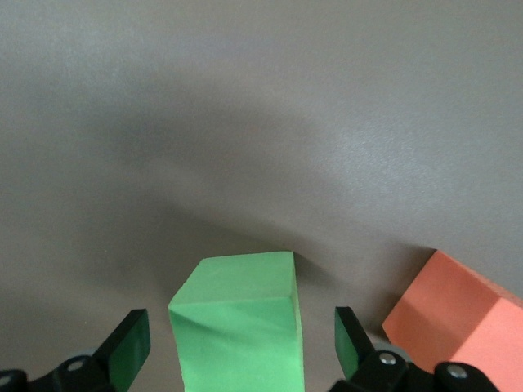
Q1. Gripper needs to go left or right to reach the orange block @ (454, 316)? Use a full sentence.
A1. To bring the tool in line with the orange block @ (454, 316), nudge it right.

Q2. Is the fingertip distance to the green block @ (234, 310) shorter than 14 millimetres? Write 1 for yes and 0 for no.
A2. 0

